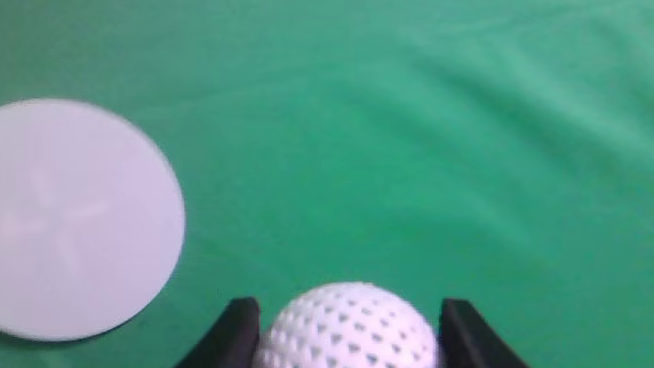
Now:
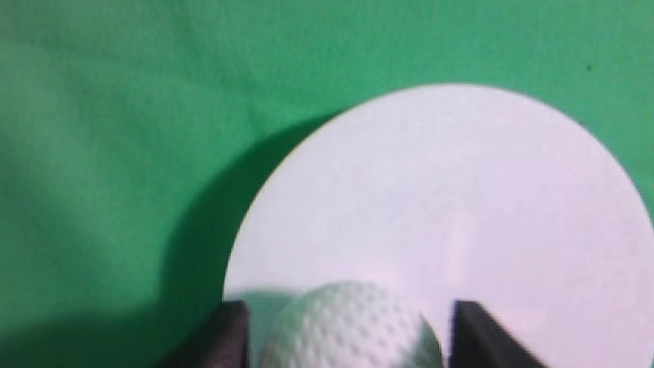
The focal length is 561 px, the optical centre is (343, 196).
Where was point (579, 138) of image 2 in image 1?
[78, 106]
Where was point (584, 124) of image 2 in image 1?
[89, 96]
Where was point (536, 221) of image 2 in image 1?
[79, 159]
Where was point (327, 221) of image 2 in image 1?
out of view
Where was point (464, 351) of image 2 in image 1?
on the gripper
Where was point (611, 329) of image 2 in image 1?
[148, 198]
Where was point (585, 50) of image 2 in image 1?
[71, 57]
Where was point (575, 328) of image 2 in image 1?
[129, 206]
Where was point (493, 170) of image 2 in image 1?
[42, 143]
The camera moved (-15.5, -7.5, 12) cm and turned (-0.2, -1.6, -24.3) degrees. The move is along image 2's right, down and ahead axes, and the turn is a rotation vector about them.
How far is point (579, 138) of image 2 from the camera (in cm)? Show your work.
In image 1: (78, 106)
Lens distortion: small
With the camera's turn undone = (78, 106) rotated by (0.2, 1.6, 24.3) degrees = (156, 8)
Disparity in x = 156 − 579 = -423 px
Pixels from centre = 156 − 343 = -187 px
Depth = (focal length × move right − pixels from centre × move ahead) ÷ disparity = (561 × (-15.5) − (-187) × 12) ÷ (-423) = (-8695.5 − (-2244)) ÷ (-423) = -6451.5 ÷ (-423) = 15.3 cm
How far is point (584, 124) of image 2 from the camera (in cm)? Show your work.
In image 1: (89, 96)
Lens distortion: small
With the camera's turn undone = (89, 96) rotated by (0.2, 1.6, 24.3) degrees = (170, 4)
Disparity in x = 170 − 584 = -414 px
Pixels from centre = 170 − 343 = -173 px
Depth = (focal length × move right − pixels from centre × move ahead) ÷ disparity = (561 × (-15.5) − (-173) × 12) ÷ (-414) = (-8695.5 − (-2076)) ÷ (-414) = -6619.5 ÷ (-414) = 16.0 cm
